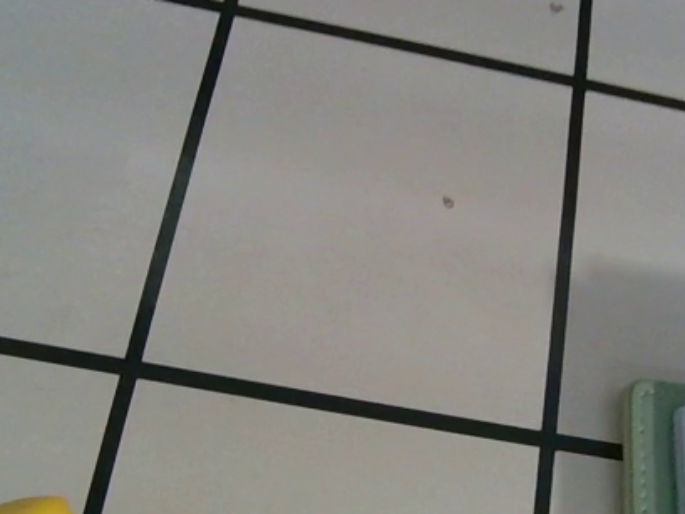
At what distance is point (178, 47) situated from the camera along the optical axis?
18.2cm

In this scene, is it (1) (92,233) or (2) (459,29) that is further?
(2) (459,29)

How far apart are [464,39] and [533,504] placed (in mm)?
126

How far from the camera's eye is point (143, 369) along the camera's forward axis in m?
0.155

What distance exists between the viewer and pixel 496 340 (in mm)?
161

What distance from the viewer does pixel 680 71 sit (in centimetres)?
18.9

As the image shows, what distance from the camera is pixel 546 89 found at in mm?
184

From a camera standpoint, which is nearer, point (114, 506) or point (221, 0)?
point (114, 506)

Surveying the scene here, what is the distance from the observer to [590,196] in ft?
0.573

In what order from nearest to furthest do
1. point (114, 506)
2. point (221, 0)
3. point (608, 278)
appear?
point (114, 506) < point (608, 278) < point (221, 0)

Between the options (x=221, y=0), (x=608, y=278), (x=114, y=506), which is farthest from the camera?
(x=221, y=0)

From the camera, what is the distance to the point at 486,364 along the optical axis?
0.522 feet

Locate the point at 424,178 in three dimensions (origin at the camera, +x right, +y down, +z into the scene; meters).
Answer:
(0.022, -0.020, 0.174)

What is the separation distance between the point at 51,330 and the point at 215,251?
0.136 ft

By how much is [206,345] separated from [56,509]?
2.68 inches

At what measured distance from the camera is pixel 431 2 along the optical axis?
0.191 metres

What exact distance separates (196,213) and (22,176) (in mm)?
43

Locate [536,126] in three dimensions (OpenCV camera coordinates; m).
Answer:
(0.054, -0.036, 0.180)

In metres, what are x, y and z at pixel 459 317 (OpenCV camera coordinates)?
(0.029, 0.015, 0.162)

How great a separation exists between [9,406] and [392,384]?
8.7 cm

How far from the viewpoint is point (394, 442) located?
152 mm

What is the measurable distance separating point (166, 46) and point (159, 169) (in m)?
0.036
